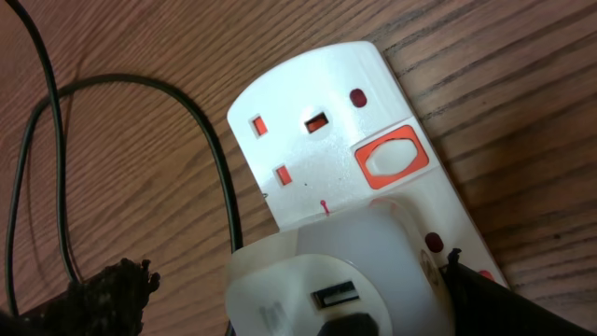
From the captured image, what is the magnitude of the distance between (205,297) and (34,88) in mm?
215

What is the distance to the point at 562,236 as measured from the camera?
10.5 centimetres

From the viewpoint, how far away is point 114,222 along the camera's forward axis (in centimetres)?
21.4

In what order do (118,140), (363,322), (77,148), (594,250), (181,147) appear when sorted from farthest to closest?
(77,148), (118,140), (181,147), (594,250), (363,322)

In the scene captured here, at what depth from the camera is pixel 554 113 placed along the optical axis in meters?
0.102

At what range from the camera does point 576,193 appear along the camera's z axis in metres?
0.102

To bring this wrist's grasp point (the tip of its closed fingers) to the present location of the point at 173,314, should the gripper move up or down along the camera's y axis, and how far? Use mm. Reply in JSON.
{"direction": "down", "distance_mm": 63}

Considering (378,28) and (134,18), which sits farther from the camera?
(134,18)

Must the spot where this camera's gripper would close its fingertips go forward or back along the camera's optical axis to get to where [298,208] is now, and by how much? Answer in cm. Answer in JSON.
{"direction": "forward", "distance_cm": 2.4}

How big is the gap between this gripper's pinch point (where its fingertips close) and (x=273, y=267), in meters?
0.011

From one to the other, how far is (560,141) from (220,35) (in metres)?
0.152

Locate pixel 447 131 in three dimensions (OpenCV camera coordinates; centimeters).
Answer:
(5.9, -1.4, 11.7)

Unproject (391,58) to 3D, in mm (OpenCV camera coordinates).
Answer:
(39, -44, 123)

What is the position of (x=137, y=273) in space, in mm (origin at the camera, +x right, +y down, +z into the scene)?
(-47, 31, 89)

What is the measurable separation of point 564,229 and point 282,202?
0.333ft

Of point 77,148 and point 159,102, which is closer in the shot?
point 159,102

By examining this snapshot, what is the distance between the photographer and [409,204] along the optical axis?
10.1cm

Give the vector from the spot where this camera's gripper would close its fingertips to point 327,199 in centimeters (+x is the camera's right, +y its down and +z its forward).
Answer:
(1.2, -2.3, 1.8)

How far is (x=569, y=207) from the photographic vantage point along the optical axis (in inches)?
4.07

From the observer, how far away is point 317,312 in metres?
0.083

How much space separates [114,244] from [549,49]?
0.264 m

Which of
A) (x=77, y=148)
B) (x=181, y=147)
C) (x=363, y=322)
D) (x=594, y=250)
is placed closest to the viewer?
(x=363, y=322)

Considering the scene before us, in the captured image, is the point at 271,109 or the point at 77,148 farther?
the point at 77,148

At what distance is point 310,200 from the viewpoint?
11.6 centimetres

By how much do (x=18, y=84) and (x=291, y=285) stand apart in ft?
0.973

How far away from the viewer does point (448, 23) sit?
0.112 meters

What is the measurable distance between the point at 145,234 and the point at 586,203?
8.88 inches
